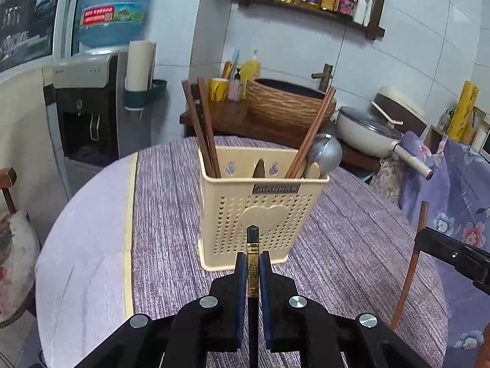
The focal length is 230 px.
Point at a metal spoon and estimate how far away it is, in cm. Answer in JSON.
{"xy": [324, 154], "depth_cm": 23.0}
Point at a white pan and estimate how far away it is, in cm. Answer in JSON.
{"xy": [367, 130], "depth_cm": 70.2}
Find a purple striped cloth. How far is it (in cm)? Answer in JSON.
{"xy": [345, 255], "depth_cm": 36.8}
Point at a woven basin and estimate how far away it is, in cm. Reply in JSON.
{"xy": [289, 100], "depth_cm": 72.2}
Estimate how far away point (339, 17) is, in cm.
72.7
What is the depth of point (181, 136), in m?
0.902
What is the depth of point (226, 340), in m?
0.065
